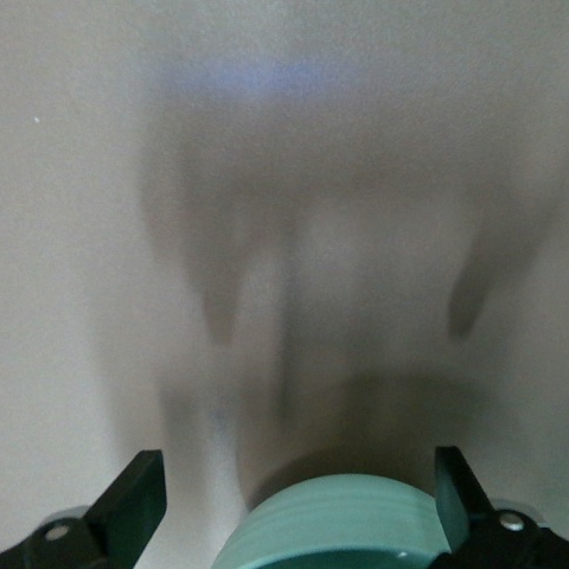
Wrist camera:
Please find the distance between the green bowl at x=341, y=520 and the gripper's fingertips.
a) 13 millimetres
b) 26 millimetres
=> b) 26 millimetres
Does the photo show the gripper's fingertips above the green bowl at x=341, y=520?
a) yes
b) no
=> a) yes
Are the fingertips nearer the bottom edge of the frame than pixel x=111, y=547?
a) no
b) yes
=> a) no
